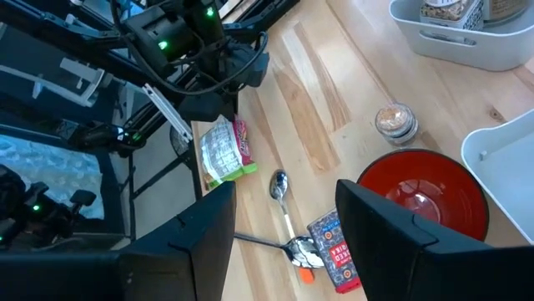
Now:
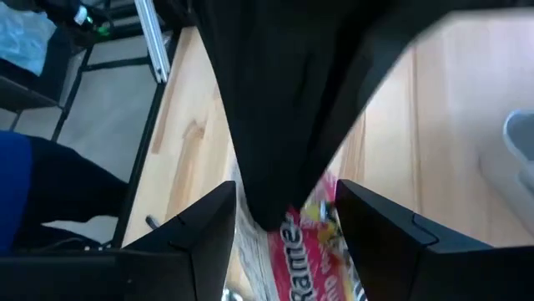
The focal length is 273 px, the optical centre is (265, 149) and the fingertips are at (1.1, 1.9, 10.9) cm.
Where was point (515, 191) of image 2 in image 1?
[434, 46]
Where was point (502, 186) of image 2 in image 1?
[429, 49]
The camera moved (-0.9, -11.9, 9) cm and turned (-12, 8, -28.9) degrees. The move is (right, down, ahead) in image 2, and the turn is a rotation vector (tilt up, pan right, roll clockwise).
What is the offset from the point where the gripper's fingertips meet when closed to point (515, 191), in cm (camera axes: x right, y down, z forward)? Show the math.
In image 1: (434, 46)
Lens distortion: small
Without the rotation = (434, 46) rotated by (12, -8, 28.9) degrees = (436, 77)
Disparity in y = 77 - 191 = -114 px
Pixels from centre = 77 - 149 = -72 px
Depth = (focal length · move down - pixels from centre · move ahead) / disparity = (273 · (-11.9) - (-72) · 9) / (-114) = (-3248.7 - (-648)) / (-114) = -2600.7 / (-114) = 22.8 cm
Right of the camera ≈ 21.2 cm
Down from the camera ≈ 3.5 cm
Offset = (right, down, depth) - fingertips = (21.2, 3.5, 22.8) - (1.1, 1.9, 10.9) = (20.1, 1.6, 11.9) cm
Between the fingers? no
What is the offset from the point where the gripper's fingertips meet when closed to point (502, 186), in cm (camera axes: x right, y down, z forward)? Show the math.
In image 1: (429, 49)
Lens distortion: small
Without the rotation = (429, 49) rotated by (12, -8, 28.9) degrees = (431, 77)
Disparity in y = 77 - 186 = -109 px
Pixels from centre = 77 - 149 = -72 px
Depth = (focal length · move down - pixels from centre · move ahead) / disparity = (273 · (-11.9) - (-72) · 9) / (-109) = (-3248.7 - (-648)) / (-109) = -2600.7 / (-109) = 23.9 cm
Right of the camera ≈ 21.1 cm
Down from the camera ≈ 3.3 cm
Offset = (right, down, depth) - fingertips = (21.1, 3.3, 23.9) - (1.1, 1.9, 10.9) = (20.0, 1.4, 13.0) cm
Between the fingers? no
